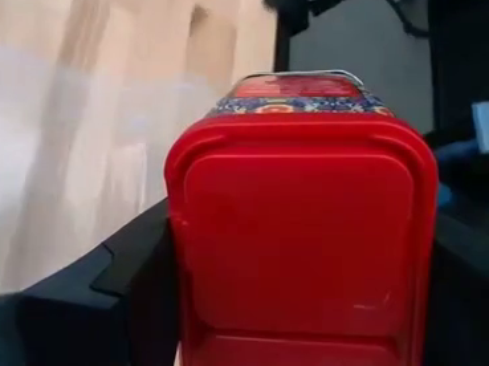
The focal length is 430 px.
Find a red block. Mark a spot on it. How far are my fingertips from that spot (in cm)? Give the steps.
Where the fingertips would meet: at (280, 213), depth ≈ 11.0 cm
Red block: at (300, 232), depth ≈ 7.0 cm
Forward = object depth - fingertip depth = 7.0 - 11.0 = -4.0 cm
Right of the fingertips ≈ 0.0 cm
Down from the fingertips ≈ -0.4 cm
Straight-line distance = √(forward² + right² + down²) = √((-4.0)² + 0.0² + (-0.4)²) = 4.0 cm
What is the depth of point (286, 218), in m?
0.070
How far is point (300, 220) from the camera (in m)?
0.070
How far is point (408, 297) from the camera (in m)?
0.073
